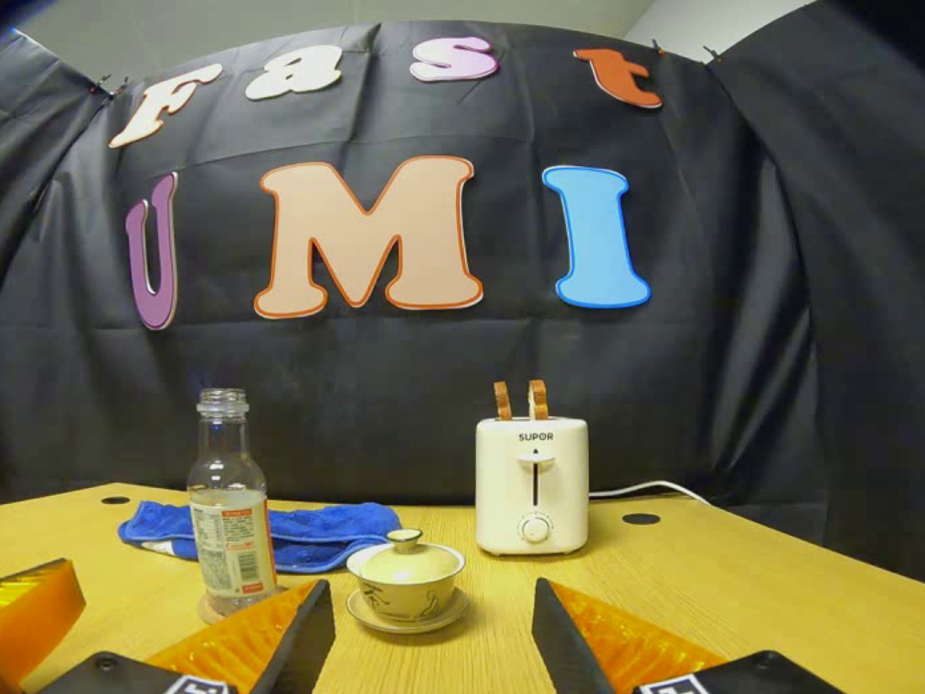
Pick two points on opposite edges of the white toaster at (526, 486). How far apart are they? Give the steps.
Actual size ≈ 12.8 cm
Endpoints: (476, 486), (588, 486)
Apparent size = 588 − 476 = 112 px
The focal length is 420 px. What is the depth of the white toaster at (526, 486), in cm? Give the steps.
Distance = focal length × actual size / apparent size = 420 × 12.8 / 112 = 48.0 cm
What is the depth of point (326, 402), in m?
0.717
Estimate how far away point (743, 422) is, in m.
0.631
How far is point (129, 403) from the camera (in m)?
0.727
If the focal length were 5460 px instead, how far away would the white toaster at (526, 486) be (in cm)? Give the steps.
Distance = focal length × actual size / apparent size = 5460 × 12.8 / 112 = 624.0 cm
